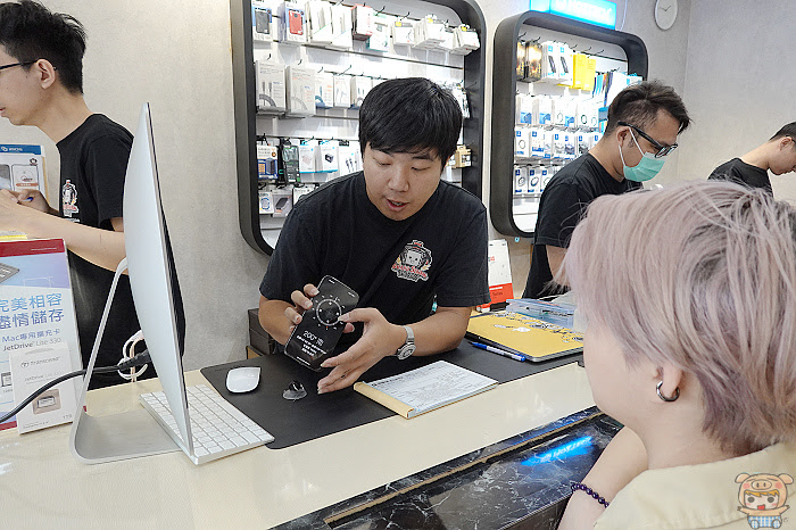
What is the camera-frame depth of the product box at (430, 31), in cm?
314.6
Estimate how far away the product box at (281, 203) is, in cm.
283.4
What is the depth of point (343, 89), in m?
2.923
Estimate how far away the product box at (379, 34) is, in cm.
302.9
